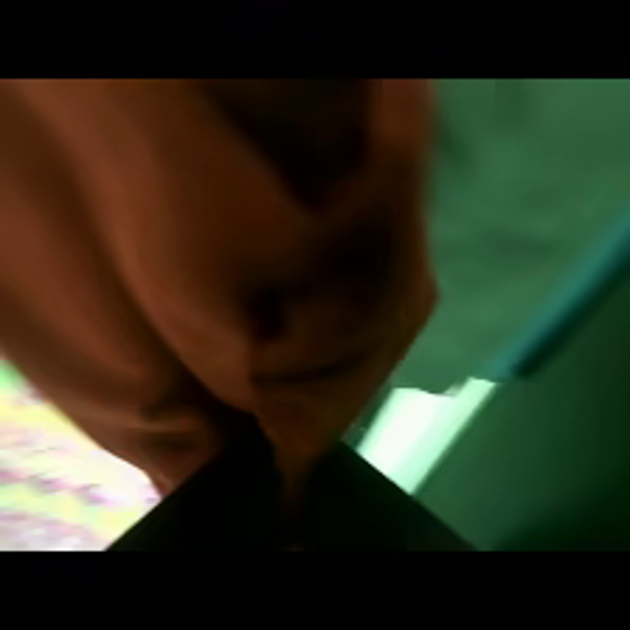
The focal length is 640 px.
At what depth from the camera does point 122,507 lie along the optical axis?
0.506 metres

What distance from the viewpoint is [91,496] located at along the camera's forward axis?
506mm

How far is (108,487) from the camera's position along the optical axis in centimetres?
49.7

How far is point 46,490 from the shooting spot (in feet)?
1.681

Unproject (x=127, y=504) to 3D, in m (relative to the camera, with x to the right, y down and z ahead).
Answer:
(-0.114, 0.121, 0.504)

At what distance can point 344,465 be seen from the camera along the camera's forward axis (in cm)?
13.3

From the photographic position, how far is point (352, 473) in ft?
0.424

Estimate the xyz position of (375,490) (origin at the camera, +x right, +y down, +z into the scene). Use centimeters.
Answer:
(1.9, 2.6, 12.0)

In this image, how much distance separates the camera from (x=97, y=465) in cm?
48.6

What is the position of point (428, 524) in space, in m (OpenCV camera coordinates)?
(0.026, 0.029, 0.109)

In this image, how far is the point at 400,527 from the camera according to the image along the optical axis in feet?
0.347

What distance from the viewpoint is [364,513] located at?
111mm
